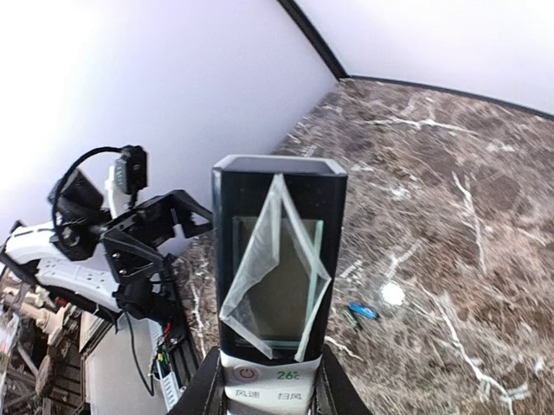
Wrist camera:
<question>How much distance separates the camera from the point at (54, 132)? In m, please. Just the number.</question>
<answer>0.553</answer>
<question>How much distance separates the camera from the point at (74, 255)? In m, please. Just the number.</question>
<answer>0.377</answer>
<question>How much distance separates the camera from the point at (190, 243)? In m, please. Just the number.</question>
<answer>0.773</answer>
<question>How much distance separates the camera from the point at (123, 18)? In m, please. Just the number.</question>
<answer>0.522</answer>
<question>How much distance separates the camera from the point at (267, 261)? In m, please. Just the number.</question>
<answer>0.068</answer>
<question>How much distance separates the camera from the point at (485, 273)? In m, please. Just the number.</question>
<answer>0.287</answer>
